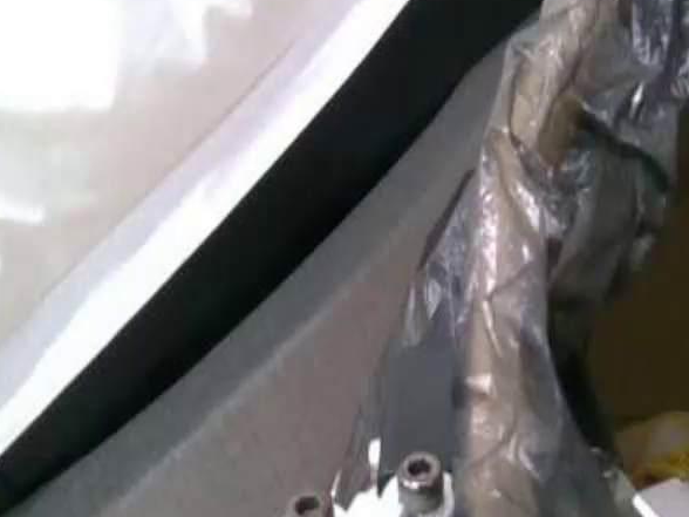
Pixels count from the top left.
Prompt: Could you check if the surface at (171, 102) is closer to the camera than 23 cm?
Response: no

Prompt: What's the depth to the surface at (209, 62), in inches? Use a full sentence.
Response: From the lens, the surface at (209, 62) is about 13.1 in away.

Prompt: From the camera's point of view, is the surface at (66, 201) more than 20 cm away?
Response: yes

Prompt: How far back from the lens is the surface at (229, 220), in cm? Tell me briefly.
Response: The surface at (229, 220) sits 38.4 cm from the camera.

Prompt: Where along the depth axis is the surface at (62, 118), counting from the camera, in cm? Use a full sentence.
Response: From the lens, the surface at (62, 118) is about 30.0 cm away.

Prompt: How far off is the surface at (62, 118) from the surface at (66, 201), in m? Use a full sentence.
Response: A straight line from the surface at (66, 201) to the surface at (62, 118) would be 0.034 m long.

